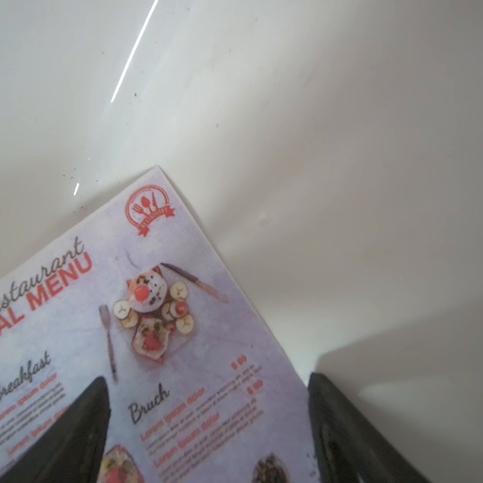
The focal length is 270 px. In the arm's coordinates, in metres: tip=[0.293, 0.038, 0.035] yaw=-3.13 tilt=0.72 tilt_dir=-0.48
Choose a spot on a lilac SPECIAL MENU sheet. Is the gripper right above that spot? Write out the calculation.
Lilac SPECIAL MENU sheet: at (126, 304)
Going straight down, the gripper lands at: (222, 384)
Offset right in the image ≈ -0.041 m
Offset up in the image ≈ 0.022 m
Image right, in the arm's axes = (cos(yaw), sin(yaw)) = (cos(-3.13), sin(-3.13)) = (-1.000, -0.012)
Image up, in the arm's axes = (-sin(yaw), cos(yaw)) = (0.012, -1.000)
Move = offset right · image right + offset up · image up = -0.041 · (-1.000, -0.012) + 0.022 · (0.012, -1.000) = (0.041, -0.022) m
New position = tip + move = (0.293, 0.038) + (0.041, -0.022) = (0.334, 0.016) m
Length of the move = √(0.041² + (-0.022)²) = 0.047 m
Lined up (within 0.02 m)? 0.047 ≥ 0.02, so no
